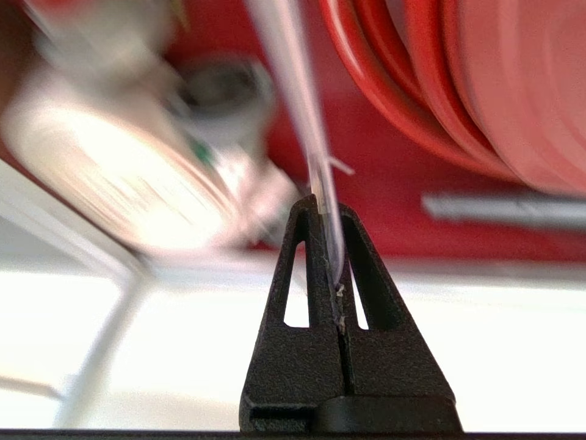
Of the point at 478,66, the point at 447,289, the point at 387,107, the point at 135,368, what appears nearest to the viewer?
the point at 478,66

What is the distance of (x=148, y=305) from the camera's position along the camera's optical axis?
1.810 ft

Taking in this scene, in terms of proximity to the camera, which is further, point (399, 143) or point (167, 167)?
point (399, 143)

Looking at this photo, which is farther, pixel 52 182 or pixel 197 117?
pixel 52 182

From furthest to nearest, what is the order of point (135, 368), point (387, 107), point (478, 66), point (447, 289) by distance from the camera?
point (135, 368) → point (447, 289) → point (387, 107) → point (478, 66)

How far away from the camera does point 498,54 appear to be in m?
0.20

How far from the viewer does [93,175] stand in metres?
0.43

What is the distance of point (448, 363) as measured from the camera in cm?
44.1

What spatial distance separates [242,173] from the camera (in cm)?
43.6

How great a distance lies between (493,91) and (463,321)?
1.040 feet

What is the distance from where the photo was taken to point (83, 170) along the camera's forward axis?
0.42m

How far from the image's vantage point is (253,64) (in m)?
0.39

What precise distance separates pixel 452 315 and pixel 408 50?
30.5 cm

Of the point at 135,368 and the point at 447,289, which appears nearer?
the point at 447,289

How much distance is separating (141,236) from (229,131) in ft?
0.83

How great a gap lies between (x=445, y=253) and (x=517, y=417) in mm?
199

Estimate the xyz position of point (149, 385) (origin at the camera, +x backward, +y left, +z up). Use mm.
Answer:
(-508, 185, -214)

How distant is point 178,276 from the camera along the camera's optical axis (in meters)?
0.55

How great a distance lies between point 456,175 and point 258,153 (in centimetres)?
27.6

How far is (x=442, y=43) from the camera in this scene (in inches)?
8.33

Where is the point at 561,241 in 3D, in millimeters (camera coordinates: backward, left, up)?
(-477, -323, -25)

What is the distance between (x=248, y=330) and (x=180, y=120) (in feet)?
0.94

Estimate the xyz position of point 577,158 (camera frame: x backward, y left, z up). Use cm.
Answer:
(-24.2, -17.3, 3.7)
